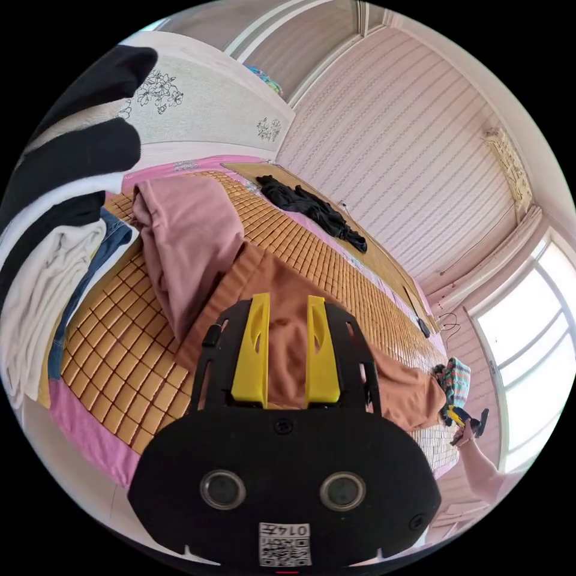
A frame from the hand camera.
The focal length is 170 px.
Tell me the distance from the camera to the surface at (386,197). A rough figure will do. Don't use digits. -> one hundred thirty-six centimetres
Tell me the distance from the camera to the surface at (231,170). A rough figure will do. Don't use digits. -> seventy-two centimetres
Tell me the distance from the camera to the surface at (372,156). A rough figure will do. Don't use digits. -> one hundred fourteen centimetres
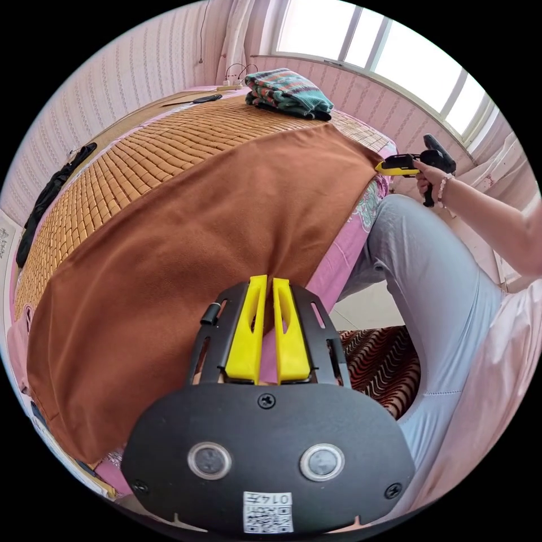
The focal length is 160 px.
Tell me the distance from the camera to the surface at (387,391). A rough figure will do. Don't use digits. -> twenty centimetres
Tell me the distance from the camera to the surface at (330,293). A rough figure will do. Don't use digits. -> twenty-two centimetres
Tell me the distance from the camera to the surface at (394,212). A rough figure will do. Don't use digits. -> twenty-seven centimetres
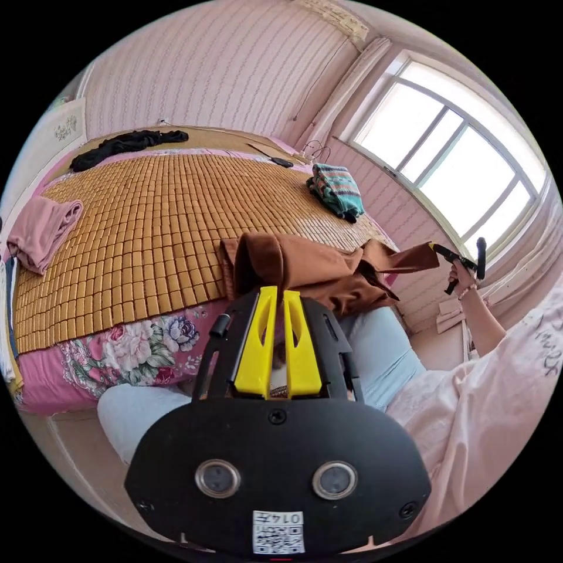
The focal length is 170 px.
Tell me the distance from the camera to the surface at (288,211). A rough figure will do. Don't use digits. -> sixty-one centimetres
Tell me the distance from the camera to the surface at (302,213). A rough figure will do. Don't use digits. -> sixty-five centimetres
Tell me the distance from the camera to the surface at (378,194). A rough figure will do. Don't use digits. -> one hundred forty-three centimetres
